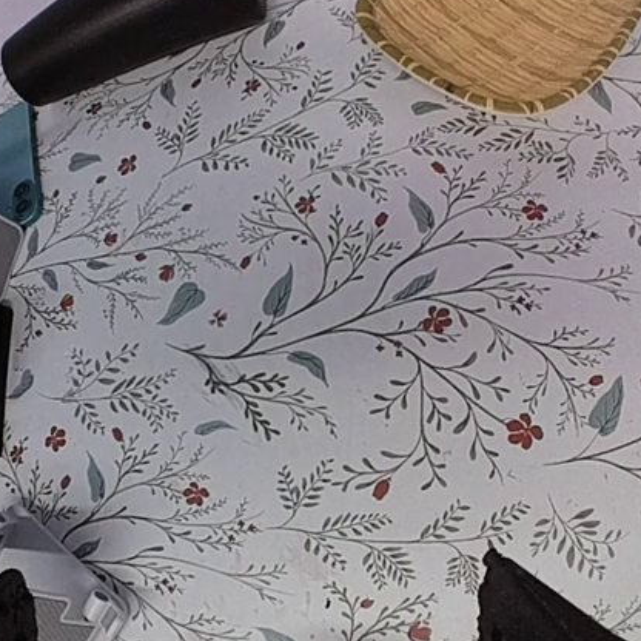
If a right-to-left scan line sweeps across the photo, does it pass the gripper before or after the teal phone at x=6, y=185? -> before
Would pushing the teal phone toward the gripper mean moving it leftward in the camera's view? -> no
